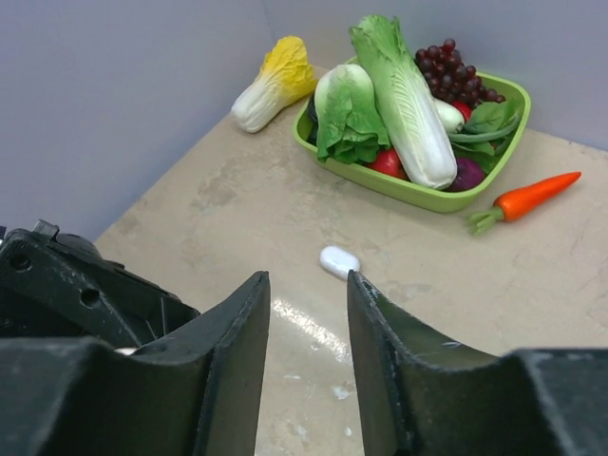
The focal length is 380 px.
Where along the depth axis is the table seen at (218, 199), counting from the camera? 0.717m.
How much more distant from the viewpoint is the green tray seen at (418, 197) than the spot at (0, 255)? 0.417m.
Along the viewing direction, how far away is the spot at (485, 36)? 0.598m.
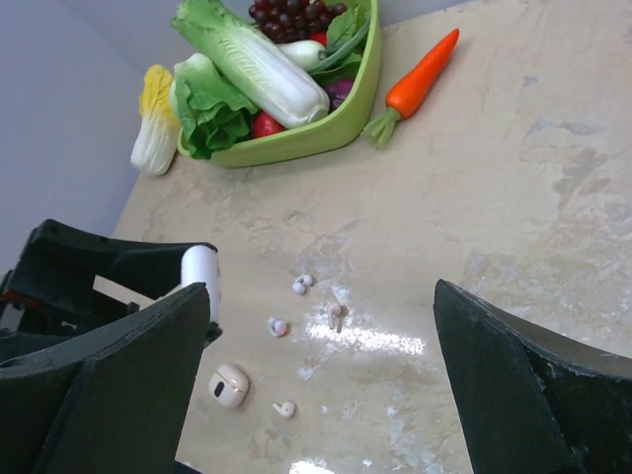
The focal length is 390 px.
Where along the depth axis is the dark hollow seen at (219, 388), counting from the camera? 0.474m.
How much more distant from the viewpoint is the spot at (510, 133) than the spot at (512, 266)? 0.060m.
Along the viewing direction, how far away is the spot at (361, 337)? 0.435m.
